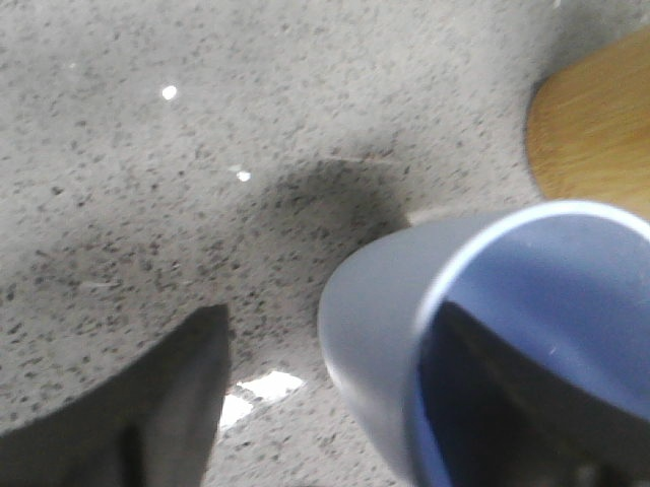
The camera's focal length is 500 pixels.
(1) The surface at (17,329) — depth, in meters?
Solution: 0.163 meters or so.
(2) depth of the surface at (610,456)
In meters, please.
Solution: Approximately 0.062 meters.
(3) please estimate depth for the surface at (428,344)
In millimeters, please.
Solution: Its depth is about 113 millimeters.
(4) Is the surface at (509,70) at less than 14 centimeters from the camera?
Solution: no
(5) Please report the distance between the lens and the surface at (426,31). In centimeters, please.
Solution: Approximately 22.2 centimeters.
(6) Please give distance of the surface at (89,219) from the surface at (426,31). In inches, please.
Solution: Best guess: 6.3 inches.
